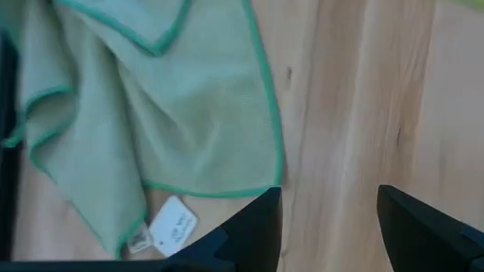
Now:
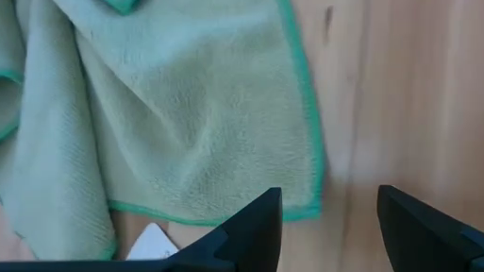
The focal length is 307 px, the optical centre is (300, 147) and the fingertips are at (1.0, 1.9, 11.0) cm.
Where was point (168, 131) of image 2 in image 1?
[186, 137]
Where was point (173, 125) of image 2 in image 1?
[189, 133]
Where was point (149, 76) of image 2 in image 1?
[174, 101]
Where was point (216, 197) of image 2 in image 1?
[217, 180]
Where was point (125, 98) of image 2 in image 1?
[156, 113]
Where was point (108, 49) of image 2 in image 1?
[144, 79]
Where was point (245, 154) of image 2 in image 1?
[237, 154]
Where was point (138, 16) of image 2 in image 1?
[165, 58]
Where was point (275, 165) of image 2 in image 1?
[254, 162]
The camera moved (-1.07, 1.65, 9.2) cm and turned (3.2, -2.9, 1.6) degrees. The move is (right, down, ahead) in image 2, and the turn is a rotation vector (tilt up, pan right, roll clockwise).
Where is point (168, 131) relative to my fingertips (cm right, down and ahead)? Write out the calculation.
Match in image 1: (186, 137)
Lens distortion: small
Without the rotation = (186, 137) rotated by (-3.2, 2.9, -1.6) degrees = (203, 157)
Parallax in x = 203 - 168 = 35 px
Pixels from centre = 203 - 300 = -97 px
Depth = (focal length × move right - pixels from centre × move ahead) / parallax = (307 × (-1.07) - (-97) × 9.2) / 35 = (-328.49 - (-892.4)) / 35 = 563.91 / 35 = 16.1 cm
Right of the camera = (x - centre x) × depth / focal length = (168 - 300) × 16.1 / 307 = -6.9 cm
Down from the camera = (y - centre y) × depth / focal length = (131 - 147) × 16.1 / 307 = -0.8 cm
Offset = (right, down, depth) - fingertips = (-6.9, -0.8, 16.1) - (1.0, 1.9, 11.0) = (-7.9, -2.7, 5.1) cm
Would the fingertips close on that exact spot? no
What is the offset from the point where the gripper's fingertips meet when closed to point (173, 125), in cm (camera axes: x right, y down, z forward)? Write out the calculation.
Match in image 1: (189, 133)
Lens distortion: small
Without the rotation = (189, 133) rotated by (-3.2, 2.9, -1.6) degrees = (206, 153)
Parallax in x = 206 - 173 = 33 px
Pixels from centre = 206 - 300 = -94 px
Depth = (focal length × move right - pixels from centre × move ahead) / parallax = (307 × (-1.07) - (-94) × 9.2) / 33 = (-328.49 - (-864.8)) / 33 = 536.31 / 33 = 16.3 cm
Right of the camera = (x - centre x) × depth / focal length = (173 - 300) × 16.3 / 307 = -6.7 cm
Down from the camera = (y - centre y) × depth / focal length = (125 - 147) × 16.3 / 307 = -1.2 cm
Offset = (right, down, depth) - fingertips = (-6.7, -1.2, 16.3) - (1.0, 1.9, 11.0) = (-7.7, -3.1, 5.3) cm
Would the fingertips close on that exact spot? no
